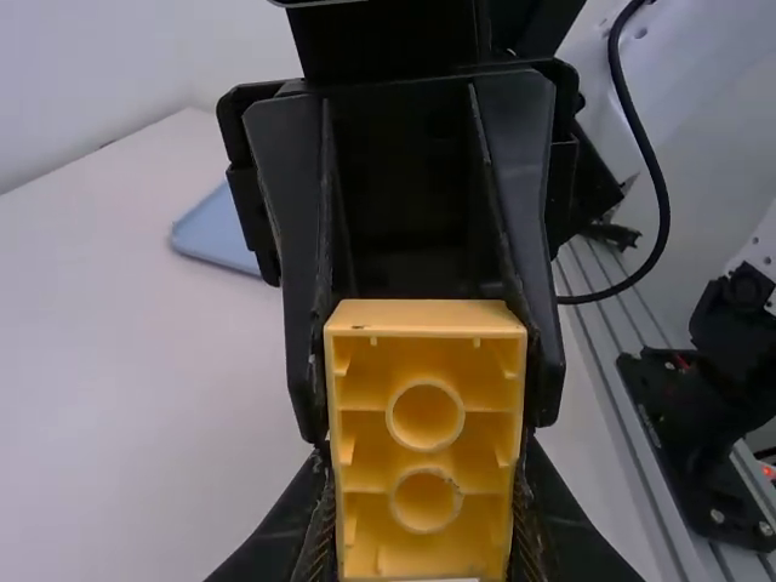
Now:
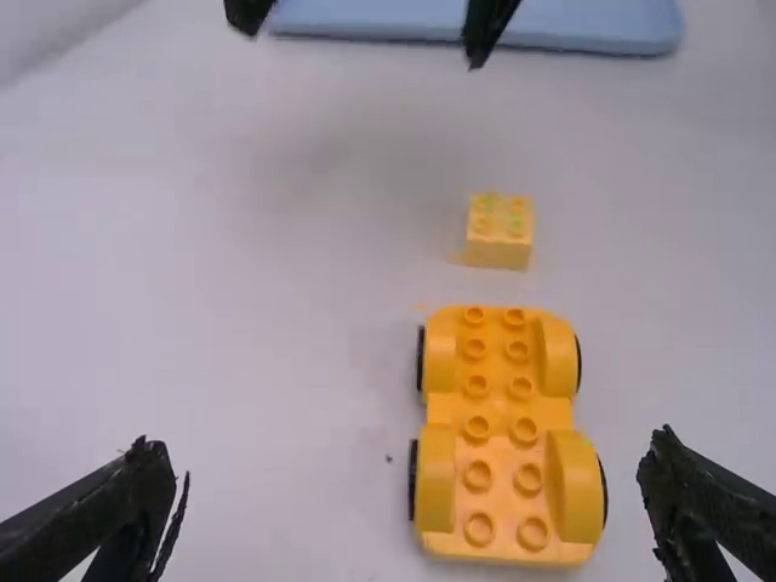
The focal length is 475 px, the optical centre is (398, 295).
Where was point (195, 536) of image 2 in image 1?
out of view
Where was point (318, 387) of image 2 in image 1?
out of view
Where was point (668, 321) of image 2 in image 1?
out of view
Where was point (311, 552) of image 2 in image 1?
out of view
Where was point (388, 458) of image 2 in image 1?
out of view
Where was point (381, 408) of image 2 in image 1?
out of view
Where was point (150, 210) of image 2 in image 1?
[38, 476]
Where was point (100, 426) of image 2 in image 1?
out of view
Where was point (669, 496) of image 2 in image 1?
on the gripper
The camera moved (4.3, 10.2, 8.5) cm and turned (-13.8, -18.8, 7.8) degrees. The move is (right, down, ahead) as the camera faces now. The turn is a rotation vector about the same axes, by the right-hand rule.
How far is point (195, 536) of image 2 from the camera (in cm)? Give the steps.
Match in image 1: out of view, so can't triangulate
Estimated depth ≈ 15.9 cm
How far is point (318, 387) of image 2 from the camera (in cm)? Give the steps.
Match in image 1: out of view, so can't triangulate
Estimated depth ≈ 19.5 cm
